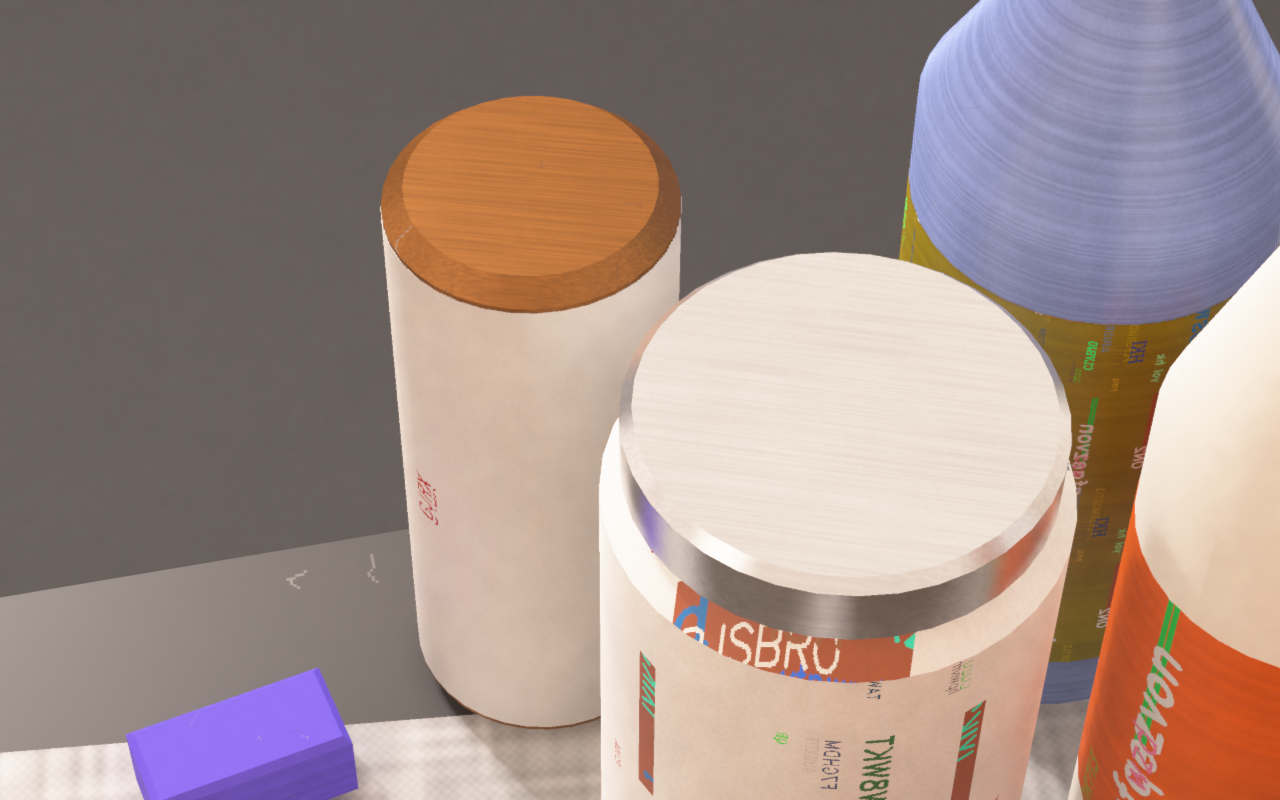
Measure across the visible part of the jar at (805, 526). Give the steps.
True span ≈ 7.6 cm
Endpoints: (600, 526), (1075, 526)
Span in the image = 1075 - 600 = 475 px
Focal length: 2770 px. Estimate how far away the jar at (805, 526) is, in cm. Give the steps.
Distance from the camera = focal length * true span / span in the image = 2770 * 7.6 / 475 = 44.3 cm
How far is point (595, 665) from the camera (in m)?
0.554
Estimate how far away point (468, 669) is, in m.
0.559
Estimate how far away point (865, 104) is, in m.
1.590
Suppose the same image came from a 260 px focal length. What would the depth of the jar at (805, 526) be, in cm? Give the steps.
Distance from the camera = focal length * true span / span in the image = 260 * 7.6 / 475 = 4.2 cm
